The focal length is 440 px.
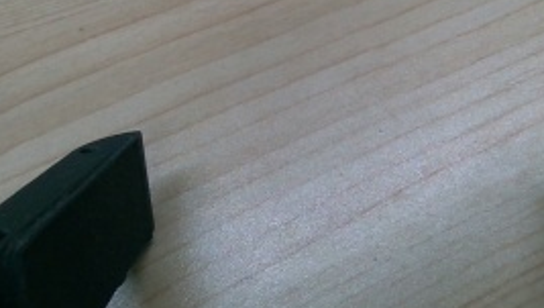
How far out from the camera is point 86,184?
7.9 centimetres

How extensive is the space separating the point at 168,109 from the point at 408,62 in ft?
0.272

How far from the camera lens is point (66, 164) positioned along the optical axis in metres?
0.086

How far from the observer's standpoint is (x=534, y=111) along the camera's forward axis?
0.446 feet

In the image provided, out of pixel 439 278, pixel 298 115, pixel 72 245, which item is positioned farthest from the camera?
pixel 298 115

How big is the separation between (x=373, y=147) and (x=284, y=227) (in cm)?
3.7

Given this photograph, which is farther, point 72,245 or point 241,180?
point 241,180

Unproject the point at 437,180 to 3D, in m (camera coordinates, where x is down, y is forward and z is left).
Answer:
(0.008, 0.131, -0.050)

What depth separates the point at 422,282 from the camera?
0.395 feet

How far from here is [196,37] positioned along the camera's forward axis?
16.1 centimetres

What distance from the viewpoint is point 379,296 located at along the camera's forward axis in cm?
12.0

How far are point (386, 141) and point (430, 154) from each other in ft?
0.047

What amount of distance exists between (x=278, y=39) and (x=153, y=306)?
0.094 meters

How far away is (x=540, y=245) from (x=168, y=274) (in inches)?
4.15

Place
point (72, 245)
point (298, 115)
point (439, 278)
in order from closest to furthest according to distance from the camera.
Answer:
point (72, 245) < point (439, 278) < point (298, 115)

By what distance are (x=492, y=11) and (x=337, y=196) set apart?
3.62 inches

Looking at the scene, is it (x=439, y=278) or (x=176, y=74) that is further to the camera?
(x=176, y=74)

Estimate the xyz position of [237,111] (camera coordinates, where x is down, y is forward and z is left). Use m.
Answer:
(-0.014, 0.147, 0.011)

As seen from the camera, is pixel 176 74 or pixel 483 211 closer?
pixel 483 211

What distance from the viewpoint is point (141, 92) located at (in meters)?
0.154

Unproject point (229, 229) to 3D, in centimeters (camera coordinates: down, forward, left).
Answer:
(2.2, 13.2, 1.2)

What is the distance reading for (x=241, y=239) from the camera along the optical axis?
131 mm

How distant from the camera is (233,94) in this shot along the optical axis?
15.0 centimetres
